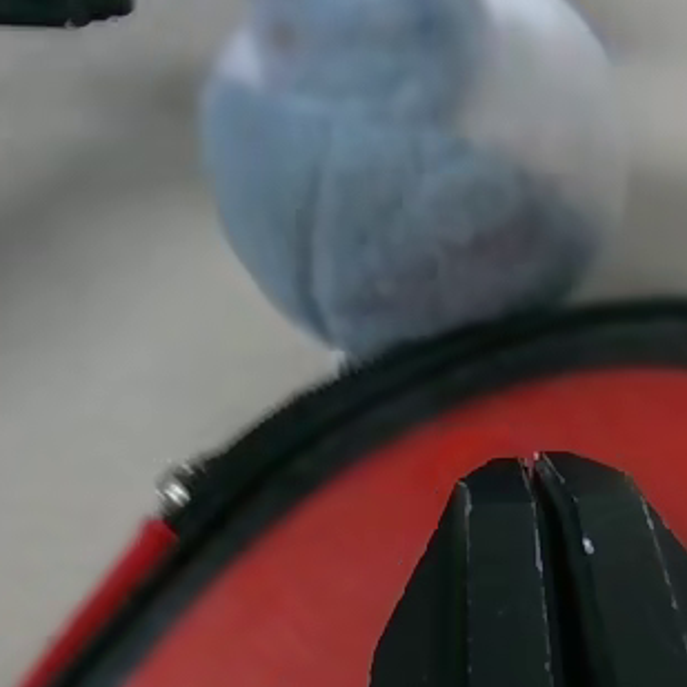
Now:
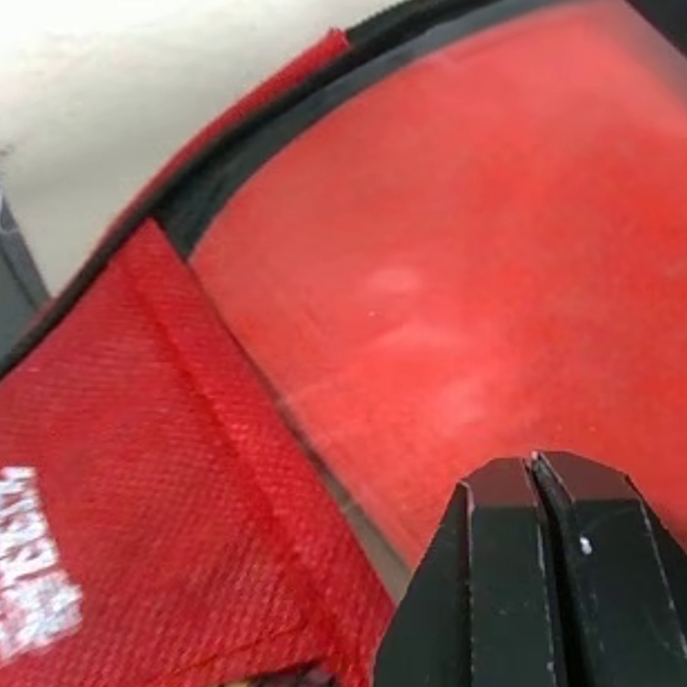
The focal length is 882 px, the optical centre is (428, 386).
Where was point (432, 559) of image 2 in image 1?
on the gripper
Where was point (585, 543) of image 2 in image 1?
on the gripper
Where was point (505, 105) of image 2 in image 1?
out of view
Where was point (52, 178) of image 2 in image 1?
out of view
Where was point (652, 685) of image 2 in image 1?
on the gripper
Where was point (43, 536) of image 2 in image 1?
out of view
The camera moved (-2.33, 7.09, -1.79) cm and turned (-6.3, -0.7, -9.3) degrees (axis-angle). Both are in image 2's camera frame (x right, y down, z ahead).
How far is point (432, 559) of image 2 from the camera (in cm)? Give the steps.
Match in image 1: it moves with the camera, so can't triangulate
Estimated depth ≈ 7.7 cm
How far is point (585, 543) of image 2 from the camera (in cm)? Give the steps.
Match in image 1: it moves with the camera, so can't triangulate
Estimated depth ≈ 7.5 cm
